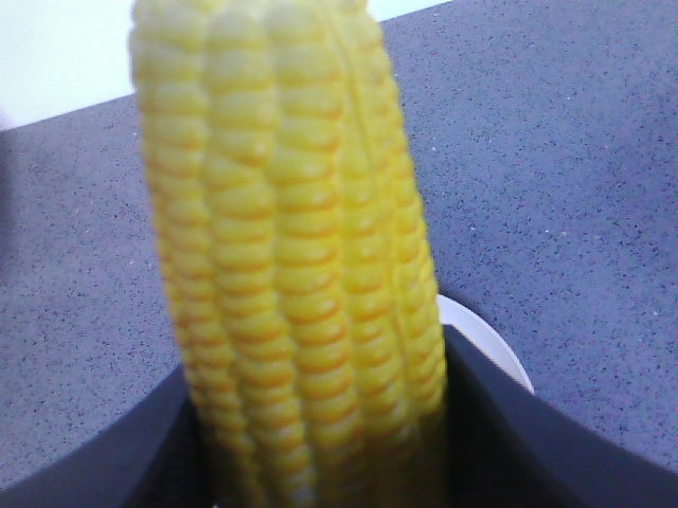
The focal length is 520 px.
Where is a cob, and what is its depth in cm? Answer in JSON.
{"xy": [290, 228], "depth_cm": 7.6}
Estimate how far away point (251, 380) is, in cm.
8.2
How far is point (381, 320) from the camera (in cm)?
8.4
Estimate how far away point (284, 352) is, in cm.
8.0
